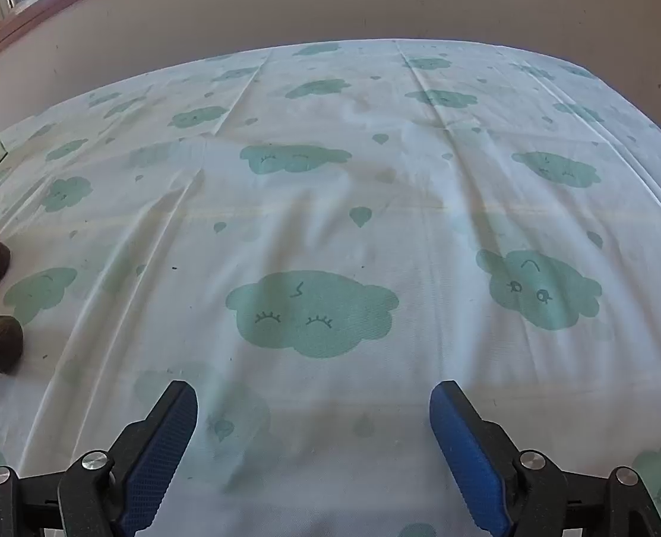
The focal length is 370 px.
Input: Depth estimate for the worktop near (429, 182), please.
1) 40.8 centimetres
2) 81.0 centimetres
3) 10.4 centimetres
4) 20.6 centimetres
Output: 4
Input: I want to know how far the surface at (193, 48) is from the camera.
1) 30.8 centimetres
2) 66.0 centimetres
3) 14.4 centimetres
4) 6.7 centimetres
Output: 2
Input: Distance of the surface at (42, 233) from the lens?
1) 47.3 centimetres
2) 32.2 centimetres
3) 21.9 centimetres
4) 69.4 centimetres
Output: 3
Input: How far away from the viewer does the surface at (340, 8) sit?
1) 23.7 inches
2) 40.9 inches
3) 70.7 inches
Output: 1
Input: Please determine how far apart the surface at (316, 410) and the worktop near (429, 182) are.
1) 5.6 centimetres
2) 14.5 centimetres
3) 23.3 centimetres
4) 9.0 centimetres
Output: 2
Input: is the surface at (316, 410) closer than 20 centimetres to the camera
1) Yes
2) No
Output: 1
